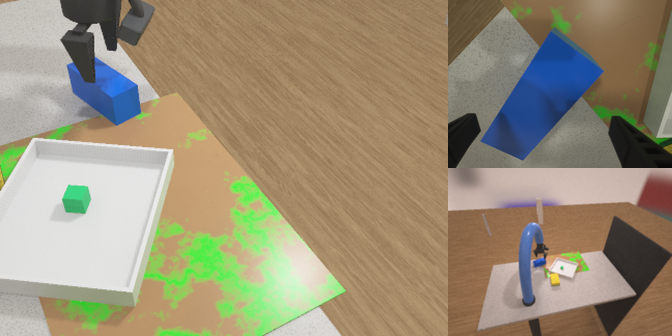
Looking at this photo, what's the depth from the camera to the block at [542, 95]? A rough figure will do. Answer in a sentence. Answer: From the lens, the block at [542, 95] is about 0.10 metres away.
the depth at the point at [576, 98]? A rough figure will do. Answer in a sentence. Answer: The image puts the point at [576, 98] at a depth of 0.10 metres.
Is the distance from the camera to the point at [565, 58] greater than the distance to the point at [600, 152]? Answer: No.
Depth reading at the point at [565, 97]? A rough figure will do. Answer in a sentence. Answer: The camera is separated from the point at [565, 97] by 0.10 metres.
